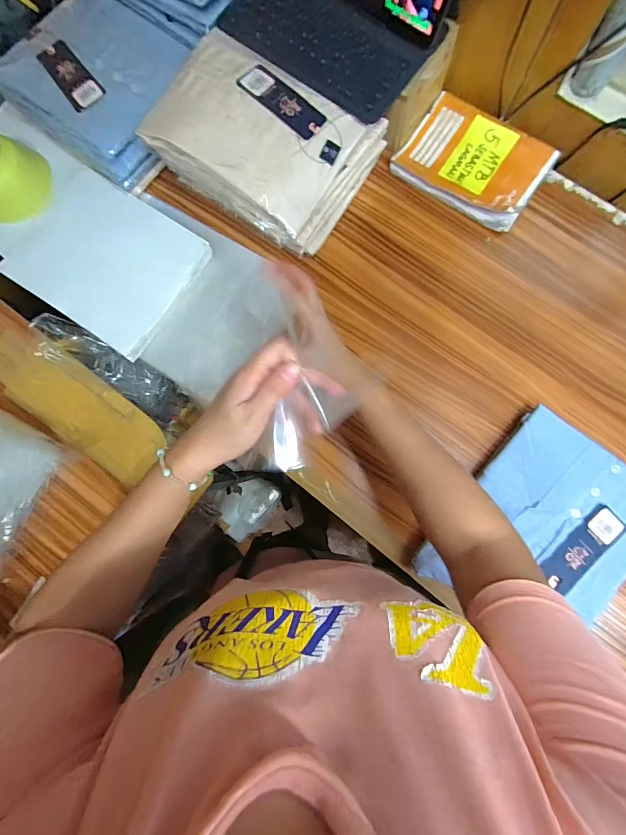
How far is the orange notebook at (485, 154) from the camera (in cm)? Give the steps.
Edge pixels: (416, 128), (533, 194)
True size ≈ 20.3 cm
Size in pixels = √((533 − 416)² + (194 − 128)²) = 134 px
Focal length ≈ 360 px
Depth = focal length × true size ÷ size in pixels = 360 × 20.3 ÷ 134 = 54.5 cm
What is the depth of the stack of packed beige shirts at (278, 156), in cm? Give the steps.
Edge pixels: (173, 80), (353, 198)
True size ≈ 30.3 cm
Size in pixels = √((353 − 173)² + (198 − 80)²) = 215 px
Depth = focal length × true size ÷ size in pixels = 360 × 30.3 ÷ 215 = 50.7 cm
